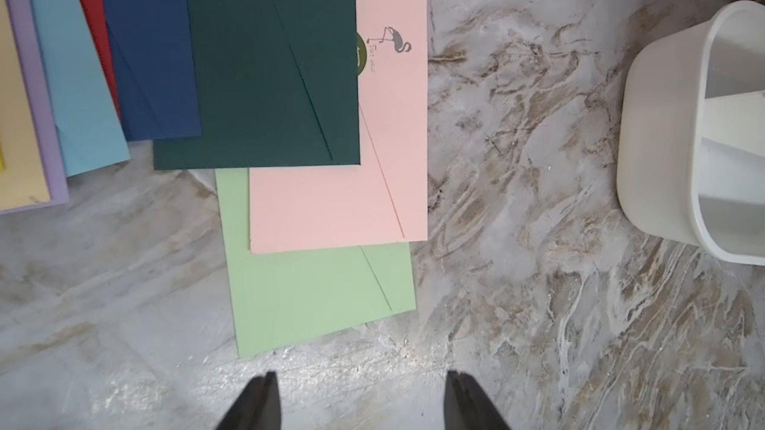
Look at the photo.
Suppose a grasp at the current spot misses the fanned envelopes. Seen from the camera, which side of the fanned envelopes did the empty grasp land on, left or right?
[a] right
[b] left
a
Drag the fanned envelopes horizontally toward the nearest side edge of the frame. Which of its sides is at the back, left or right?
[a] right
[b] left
a
